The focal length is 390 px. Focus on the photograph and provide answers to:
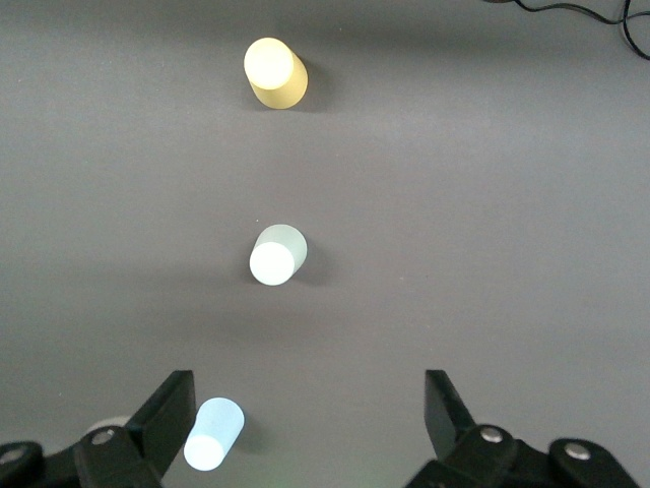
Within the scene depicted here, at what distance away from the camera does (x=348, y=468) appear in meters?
0.645

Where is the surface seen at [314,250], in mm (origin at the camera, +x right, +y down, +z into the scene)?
(-20, 7, 574)

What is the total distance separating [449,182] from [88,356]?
61.2 centimetres

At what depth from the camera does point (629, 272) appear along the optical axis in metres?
0.568

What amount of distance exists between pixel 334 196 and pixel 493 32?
0.299m

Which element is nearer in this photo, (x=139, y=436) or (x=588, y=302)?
(x=139, y=436)

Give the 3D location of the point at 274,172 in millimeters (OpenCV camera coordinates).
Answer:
(-75, -103, 553)

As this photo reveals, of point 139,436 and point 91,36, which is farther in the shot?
point 91,36

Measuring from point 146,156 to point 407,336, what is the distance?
1.517 feet

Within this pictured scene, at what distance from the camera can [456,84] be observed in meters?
0.524

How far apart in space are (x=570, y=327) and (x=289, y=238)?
0.441 meters

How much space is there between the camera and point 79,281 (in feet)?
1.943

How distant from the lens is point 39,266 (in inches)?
23.20

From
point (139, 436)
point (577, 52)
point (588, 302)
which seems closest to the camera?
point (139, 436)

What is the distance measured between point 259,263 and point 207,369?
23.8cm

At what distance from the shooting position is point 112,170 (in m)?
0.558

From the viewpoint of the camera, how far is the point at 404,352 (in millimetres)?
602

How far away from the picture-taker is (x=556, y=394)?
0.610 m

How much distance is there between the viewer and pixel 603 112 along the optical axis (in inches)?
20.71

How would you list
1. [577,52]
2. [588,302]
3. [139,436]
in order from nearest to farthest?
[139,436]
[577,52]
[588,302]

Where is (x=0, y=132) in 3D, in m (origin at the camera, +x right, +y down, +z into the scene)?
(-0.463, -0.160, 0.551)

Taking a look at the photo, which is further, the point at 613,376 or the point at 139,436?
the point at 613,376

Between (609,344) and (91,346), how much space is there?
0.800 metres
